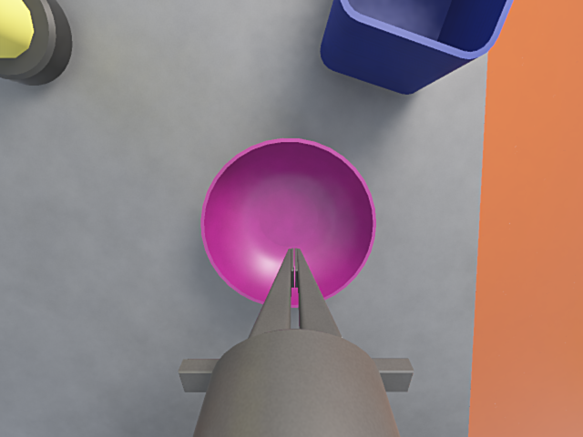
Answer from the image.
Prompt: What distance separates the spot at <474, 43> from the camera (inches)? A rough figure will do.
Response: ~7 in

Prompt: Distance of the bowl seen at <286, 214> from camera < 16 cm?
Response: No

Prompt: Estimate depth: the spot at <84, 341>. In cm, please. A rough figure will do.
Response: ~30 cm

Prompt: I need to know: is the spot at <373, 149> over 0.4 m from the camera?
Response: No

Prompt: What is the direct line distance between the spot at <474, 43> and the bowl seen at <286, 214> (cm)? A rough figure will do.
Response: ~21 cm

